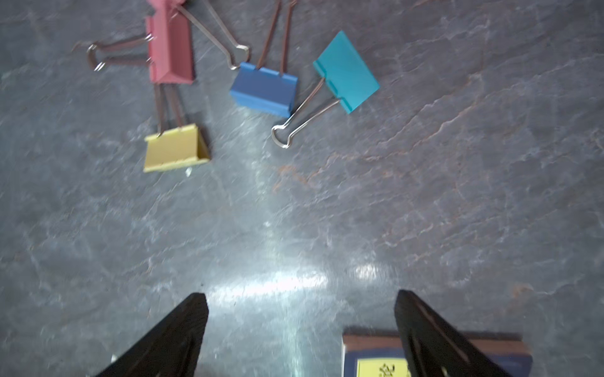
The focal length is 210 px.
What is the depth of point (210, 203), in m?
0.22
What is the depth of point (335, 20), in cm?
18.1
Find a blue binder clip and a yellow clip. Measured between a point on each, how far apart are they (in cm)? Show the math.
Blue binder clip: pixel (343, 69), depth ≈ 17.1 cm
Yellow clip: pixel (177, 148), depth ≈ 19.0 cm
Offset in the image plane ≈ 15.5 cm
Depth offset = 19.0 - 17.1 = 1.9 cm
Distance = √(offset in the image plane² + depth offset²) = √(15.5² + 1.9²) = 15.6 cm
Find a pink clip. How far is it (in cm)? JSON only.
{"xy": [168, 28], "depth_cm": 17.1}
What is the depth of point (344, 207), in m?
0.21
